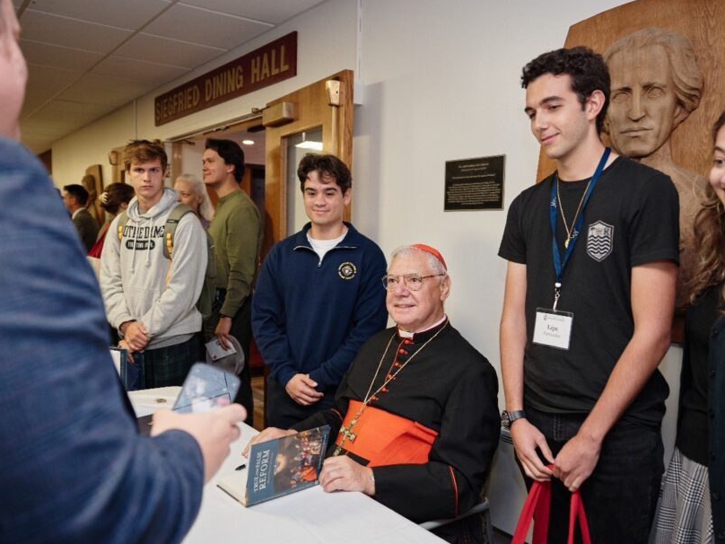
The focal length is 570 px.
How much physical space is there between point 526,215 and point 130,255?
208 centimetres

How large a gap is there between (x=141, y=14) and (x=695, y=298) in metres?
3.60

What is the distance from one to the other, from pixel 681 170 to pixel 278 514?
159 cm

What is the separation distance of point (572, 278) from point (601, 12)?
112cm

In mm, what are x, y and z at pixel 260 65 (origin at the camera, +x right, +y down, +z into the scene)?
(-727, -1473, 4095)

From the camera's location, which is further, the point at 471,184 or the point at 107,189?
the point at 107,189

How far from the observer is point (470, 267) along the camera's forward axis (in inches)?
105

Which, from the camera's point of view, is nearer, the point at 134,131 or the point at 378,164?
the point at 378,164

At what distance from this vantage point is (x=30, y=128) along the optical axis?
762 centimetres

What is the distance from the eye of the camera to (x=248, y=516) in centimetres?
125

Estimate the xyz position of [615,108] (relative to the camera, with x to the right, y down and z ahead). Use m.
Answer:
(0.86, -0.55, 1.97)

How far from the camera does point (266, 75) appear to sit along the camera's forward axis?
4.04 metres

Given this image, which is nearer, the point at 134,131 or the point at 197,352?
the point at 197,352

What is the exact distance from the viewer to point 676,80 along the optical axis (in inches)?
73.2

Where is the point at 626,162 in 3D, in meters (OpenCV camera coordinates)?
(0.74, -0.31, 1.64)

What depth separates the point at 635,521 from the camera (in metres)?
1.57

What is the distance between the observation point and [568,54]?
1.68 m

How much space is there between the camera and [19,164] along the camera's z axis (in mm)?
470

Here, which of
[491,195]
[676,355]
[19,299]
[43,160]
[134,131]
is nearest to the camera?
[19,299]

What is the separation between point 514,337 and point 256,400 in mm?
3365

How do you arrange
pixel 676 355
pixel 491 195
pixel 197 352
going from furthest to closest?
pixel 197 352 > pixel 491 195 > pixel 676 355

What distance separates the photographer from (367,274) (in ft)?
8.28

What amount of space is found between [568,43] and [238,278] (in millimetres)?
2248
